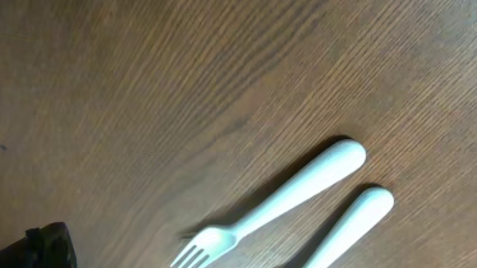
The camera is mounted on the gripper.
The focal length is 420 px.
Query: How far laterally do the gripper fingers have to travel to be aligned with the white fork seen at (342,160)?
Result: 39 mm to the right
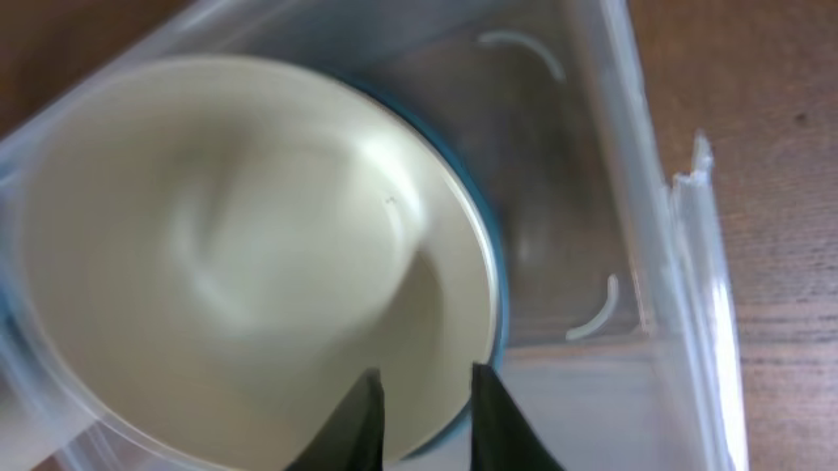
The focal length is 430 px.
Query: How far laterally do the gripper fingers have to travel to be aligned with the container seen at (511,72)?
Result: 41 mm to the right
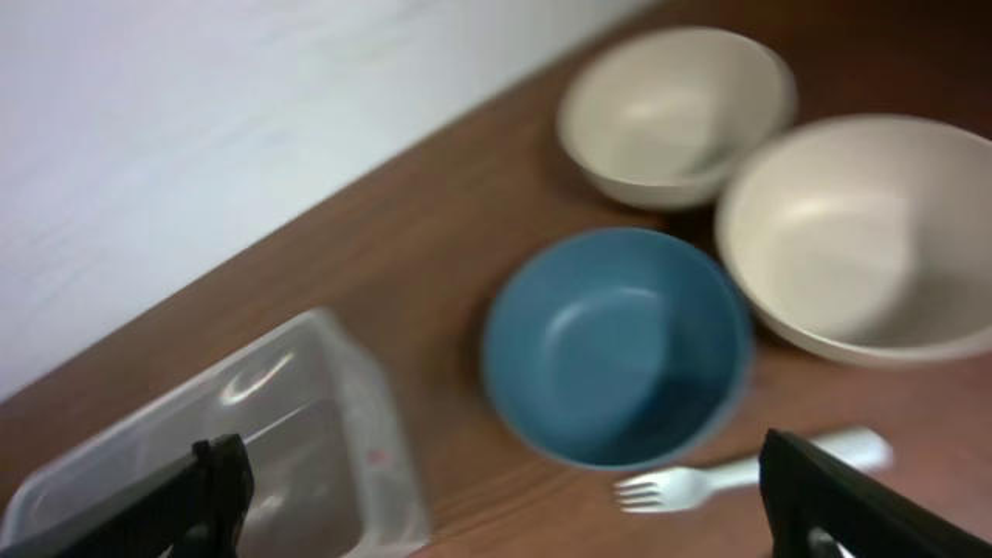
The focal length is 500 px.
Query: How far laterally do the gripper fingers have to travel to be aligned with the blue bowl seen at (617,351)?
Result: 95 mm to the right
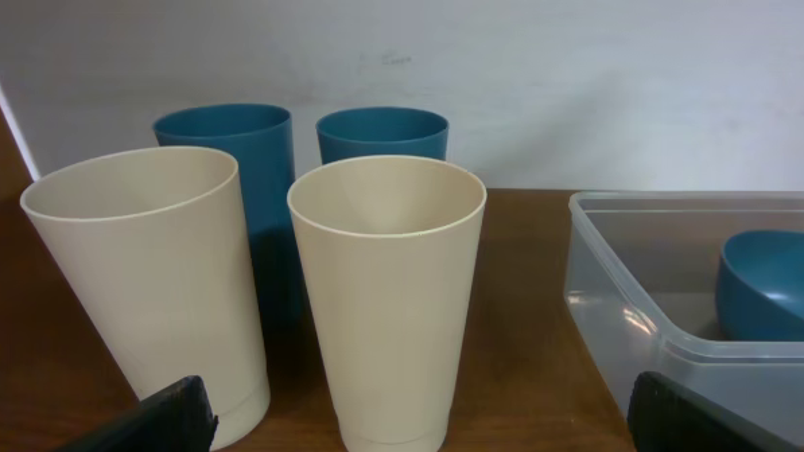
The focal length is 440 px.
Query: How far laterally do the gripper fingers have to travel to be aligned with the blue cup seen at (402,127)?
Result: 18 mm to the left
